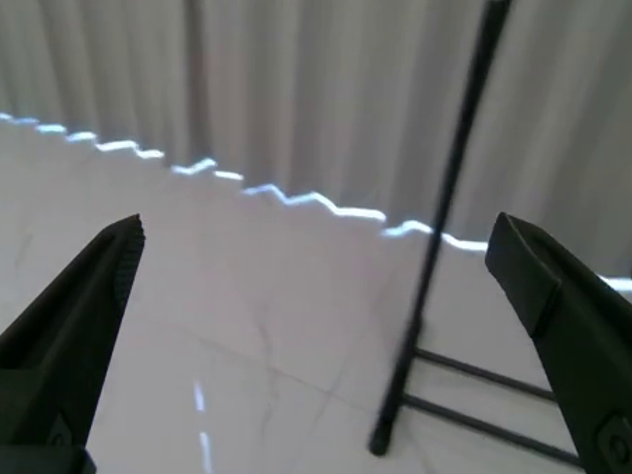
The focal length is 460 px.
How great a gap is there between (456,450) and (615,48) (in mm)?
985

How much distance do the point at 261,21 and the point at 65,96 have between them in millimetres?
998

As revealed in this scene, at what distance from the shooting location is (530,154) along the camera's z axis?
134.2 cm

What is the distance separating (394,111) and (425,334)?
0.667 m

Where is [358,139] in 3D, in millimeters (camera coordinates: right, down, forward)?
(132, -312, 1485)

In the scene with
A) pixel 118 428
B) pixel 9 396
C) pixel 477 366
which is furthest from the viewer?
pixel 477 366

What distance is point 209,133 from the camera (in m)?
1.729

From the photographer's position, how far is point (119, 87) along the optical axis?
1.751 metres

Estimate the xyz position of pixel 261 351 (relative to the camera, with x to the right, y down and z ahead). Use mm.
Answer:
(-127, 263, 1040)

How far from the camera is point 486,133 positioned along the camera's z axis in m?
1.353

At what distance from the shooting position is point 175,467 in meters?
0.785

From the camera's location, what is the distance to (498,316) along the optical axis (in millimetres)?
1222

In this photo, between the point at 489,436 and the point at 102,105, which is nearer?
the point at 489,436

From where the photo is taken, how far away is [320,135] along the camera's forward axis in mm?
1564

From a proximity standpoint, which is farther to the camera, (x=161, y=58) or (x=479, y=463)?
(x=161, y=58)

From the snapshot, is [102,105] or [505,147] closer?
[505,147]

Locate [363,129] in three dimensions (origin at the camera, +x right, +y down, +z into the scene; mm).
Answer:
(148, -338, 1462)

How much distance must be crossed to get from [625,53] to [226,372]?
117.8cm

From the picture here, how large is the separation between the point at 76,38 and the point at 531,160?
1650 millimetres

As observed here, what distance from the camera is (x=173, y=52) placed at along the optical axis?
153.1cm

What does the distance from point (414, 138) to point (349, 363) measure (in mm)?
735

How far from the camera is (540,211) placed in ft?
4.523

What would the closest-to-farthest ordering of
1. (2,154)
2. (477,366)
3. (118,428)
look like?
(118,428) < (477,366) < (2,154)
